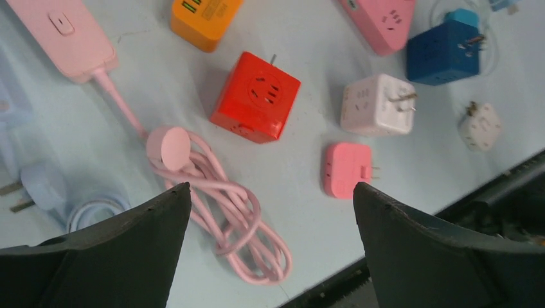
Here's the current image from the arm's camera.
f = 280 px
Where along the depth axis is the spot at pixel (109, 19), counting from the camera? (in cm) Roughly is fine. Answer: 25
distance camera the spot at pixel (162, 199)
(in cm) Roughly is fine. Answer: 12
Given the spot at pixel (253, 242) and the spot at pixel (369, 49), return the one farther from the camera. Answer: spot at pixel (369, 49)
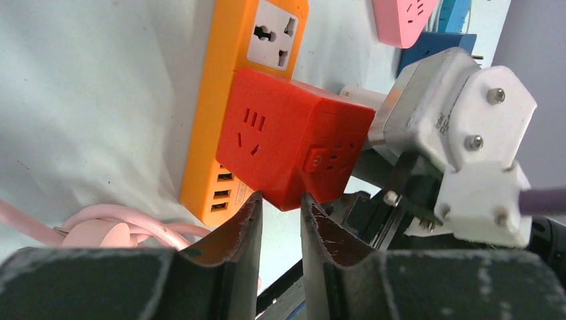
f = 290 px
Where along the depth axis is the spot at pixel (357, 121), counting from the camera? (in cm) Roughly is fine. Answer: 15
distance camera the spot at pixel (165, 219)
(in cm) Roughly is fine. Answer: 20
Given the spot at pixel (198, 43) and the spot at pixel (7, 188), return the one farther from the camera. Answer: spot at pixel (198, 43)
